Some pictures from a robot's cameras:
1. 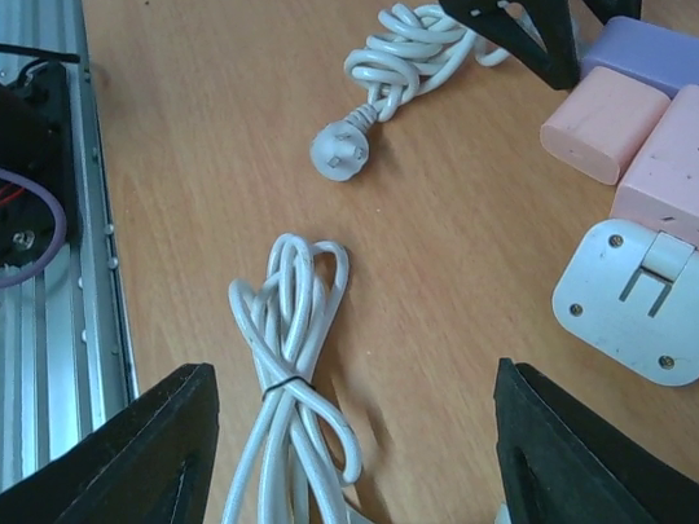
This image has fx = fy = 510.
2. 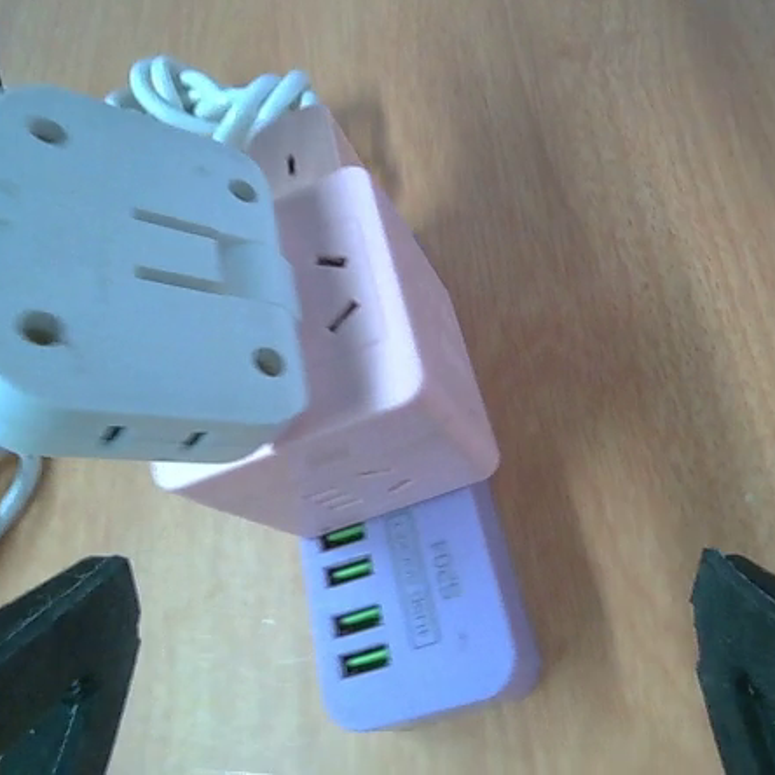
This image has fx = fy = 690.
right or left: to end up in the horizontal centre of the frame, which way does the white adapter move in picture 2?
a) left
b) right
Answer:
b) right
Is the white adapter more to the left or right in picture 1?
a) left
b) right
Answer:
b) right
